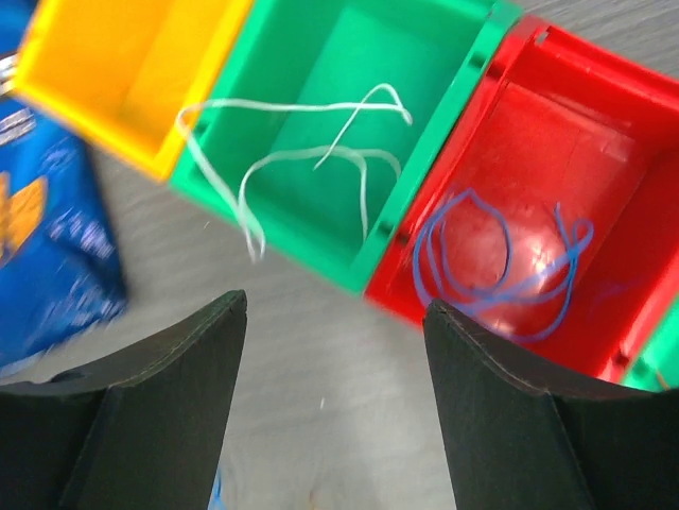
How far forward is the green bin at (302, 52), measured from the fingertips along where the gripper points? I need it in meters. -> About 0.186 meters.
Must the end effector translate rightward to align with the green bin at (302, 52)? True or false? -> False
